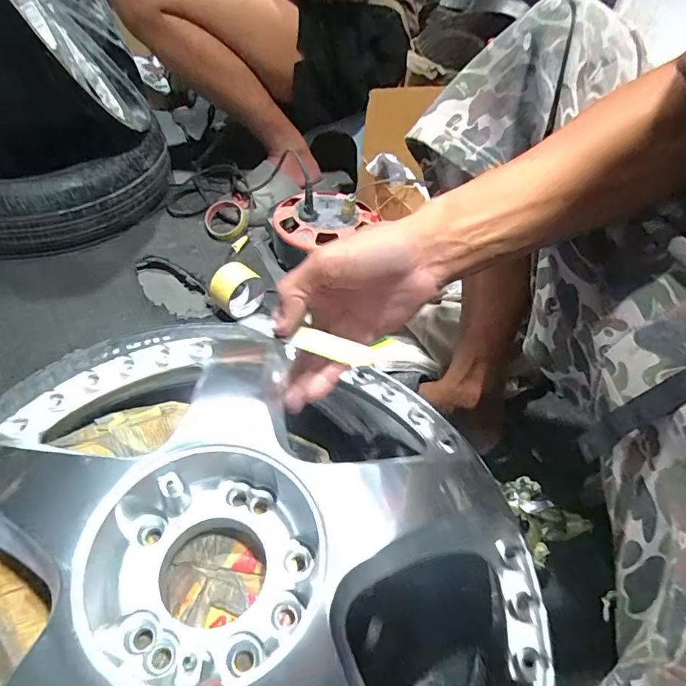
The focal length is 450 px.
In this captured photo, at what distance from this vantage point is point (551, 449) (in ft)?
2.13

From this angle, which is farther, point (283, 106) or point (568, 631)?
point (283, 106)

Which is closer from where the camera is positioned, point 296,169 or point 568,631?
point 568,631

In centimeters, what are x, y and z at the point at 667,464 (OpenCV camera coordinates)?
(20.0, 7.6, 28.6)

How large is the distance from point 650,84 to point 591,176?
0.08m

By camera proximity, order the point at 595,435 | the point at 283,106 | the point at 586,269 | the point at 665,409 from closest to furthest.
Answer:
the point at 665,409
the point at 595,435
the point at 586,269
the point at 283,106

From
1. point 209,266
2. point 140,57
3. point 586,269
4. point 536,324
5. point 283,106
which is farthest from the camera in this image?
point 140,57

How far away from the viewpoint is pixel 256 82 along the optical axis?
88.6 cm

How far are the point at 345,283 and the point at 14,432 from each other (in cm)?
30.2

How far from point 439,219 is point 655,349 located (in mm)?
172

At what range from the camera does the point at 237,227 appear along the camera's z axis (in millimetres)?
944

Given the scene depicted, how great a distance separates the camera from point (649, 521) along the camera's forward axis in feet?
0.97

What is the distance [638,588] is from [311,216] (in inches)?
28.61

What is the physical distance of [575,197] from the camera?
33.3cm

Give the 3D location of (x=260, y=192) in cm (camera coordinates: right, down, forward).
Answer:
(-17.7, -31.5, 96.4)

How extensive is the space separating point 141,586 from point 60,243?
0.77 m

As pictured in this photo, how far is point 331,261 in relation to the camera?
0.30 m

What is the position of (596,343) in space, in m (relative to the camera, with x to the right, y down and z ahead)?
(0.195, 0.001, 0.360)

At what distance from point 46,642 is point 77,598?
0.03 metres

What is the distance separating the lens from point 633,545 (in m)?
0.31

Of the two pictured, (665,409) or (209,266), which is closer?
(665,409)

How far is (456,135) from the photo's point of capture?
18.72 inches

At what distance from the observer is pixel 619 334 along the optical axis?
35.1 cm
